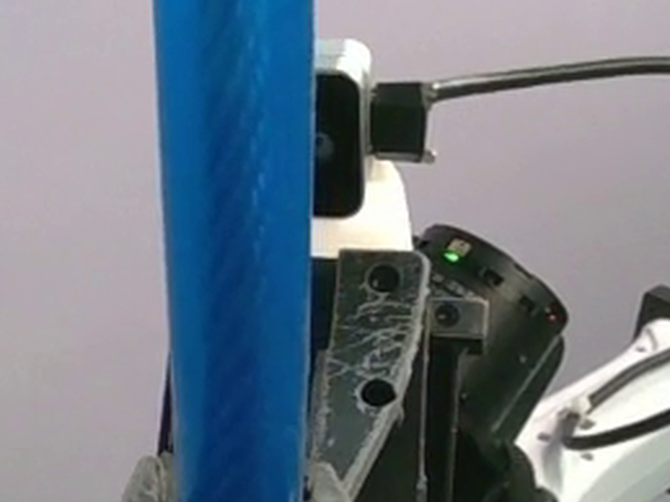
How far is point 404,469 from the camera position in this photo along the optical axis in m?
0.24

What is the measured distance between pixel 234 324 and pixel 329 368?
0.15 metres

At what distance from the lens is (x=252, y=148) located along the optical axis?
8.8cm

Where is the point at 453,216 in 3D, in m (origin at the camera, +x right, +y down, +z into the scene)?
(0.077, -0.022, 0.749)

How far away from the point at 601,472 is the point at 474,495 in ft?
0.34

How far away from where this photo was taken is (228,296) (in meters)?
0.09

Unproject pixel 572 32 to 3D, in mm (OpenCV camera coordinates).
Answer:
(145, -133, 712)

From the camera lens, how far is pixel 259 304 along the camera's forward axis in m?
0.09

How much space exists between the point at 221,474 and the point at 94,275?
2.241ft

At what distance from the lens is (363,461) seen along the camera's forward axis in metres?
0.22

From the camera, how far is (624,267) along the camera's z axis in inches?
30.11

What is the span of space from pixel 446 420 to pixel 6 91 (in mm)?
528

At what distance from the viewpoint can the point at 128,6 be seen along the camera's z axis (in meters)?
0.71

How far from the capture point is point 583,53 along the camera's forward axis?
717mm

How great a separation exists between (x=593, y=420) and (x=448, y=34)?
0.31m

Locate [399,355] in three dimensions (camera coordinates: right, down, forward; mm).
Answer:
(14, 23, 243)

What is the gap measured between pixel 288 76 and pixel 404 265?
0.17 m

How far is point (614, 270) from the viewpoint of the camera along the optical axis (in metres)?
0.77
